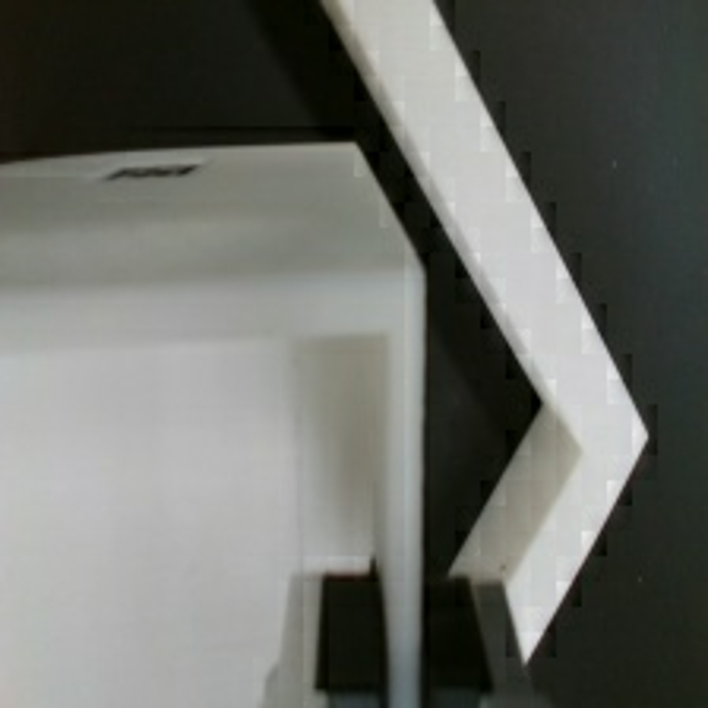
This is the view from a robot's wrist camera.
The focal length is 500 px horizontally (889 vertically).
Depth check: which is nearer the camera, the point at <614, 159> or the point at <219, 374>? Between the point at <614, 159> and the point at <219, 374>, the one that comes first in depth is the point at <219, 374>.
Depth check: which is nearer the camera, the point at <478, 513> or the point at <20, 646>? Between the point at <478, 513> and the point at <20, 646>, the one that comes first in depth is the point at <20, 646>.
Depth check: which is nearer the camera, the point at <507, 421> or the point at <320, 523>? Between the point at <507, 421> and the point at <320, 523>, the one that comes first in depth is the point at <320, 523>.
